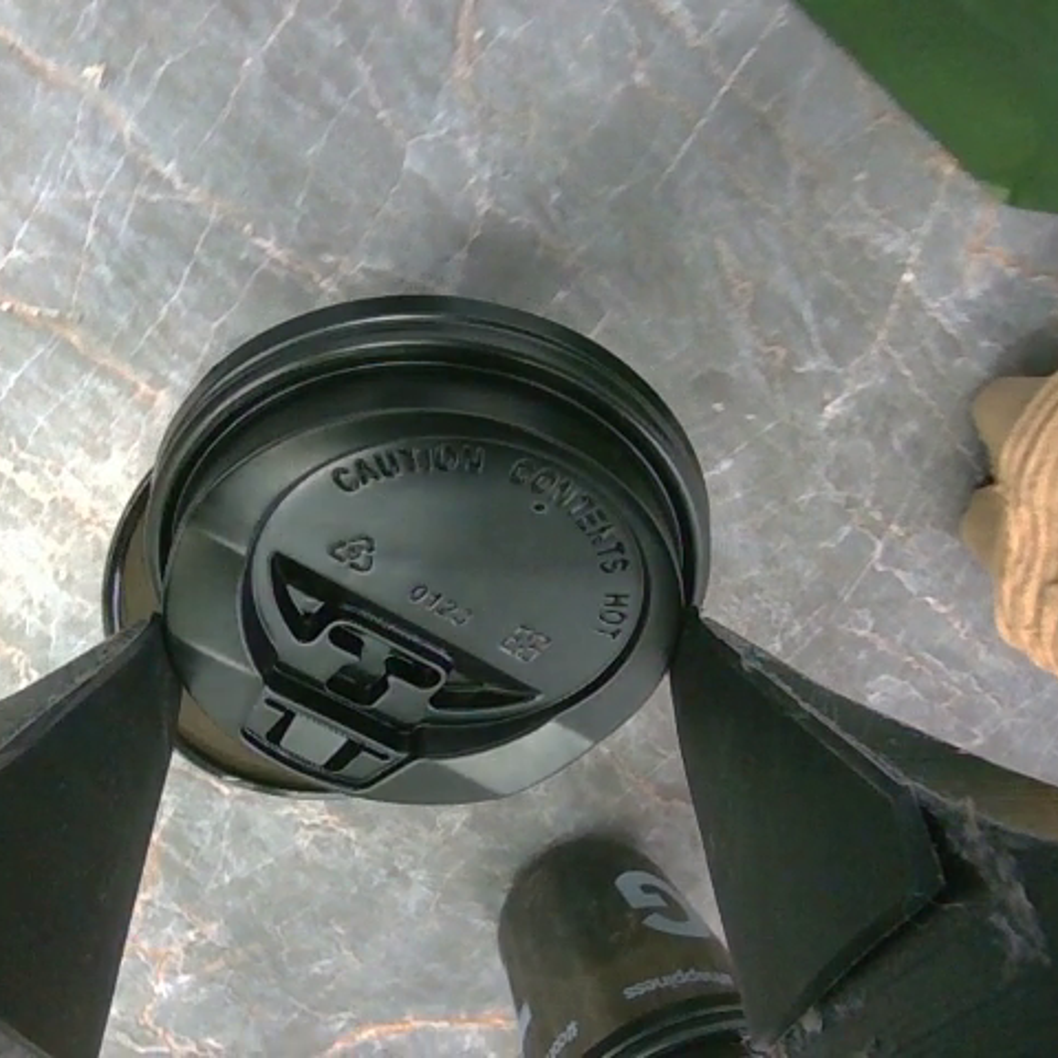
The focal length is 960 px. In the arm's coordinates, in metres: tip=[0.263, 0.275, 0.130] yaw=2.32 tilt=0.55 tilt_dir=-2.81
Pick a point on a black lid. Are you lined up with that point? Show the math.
Black lid: pixel (422, 545)
Where the gripper would land: (423, 638)
Error right in the picture: about -0.003 m
Error up in the picture: about 0.020 m
Picture right, in the arm's axes = (cos(yaw), sin(yaw)) = (cos(2.32), sin(2.32)) = (-0.681, 0.732)
Picture up, in the arm's axes = (-sin(yaw), cos(yaw)) = (-0.732, -0.681)
Move = error right * picture right + error up * picture up = -0.003 * (-0.681, 0.732) + 0.020 * (-0.732, -0.681) = (-0.013, -0.016) m
Target = tip + move = (0.263, 0.275) + (-0.013, -0.016) = (0.250, 0.259) m
Distance to move = sqrt((-0.013)^2 + (-0.016)^2) = 0.021 m
Lined up (within 0.02 m)? 0.021 >= 0.02, so no
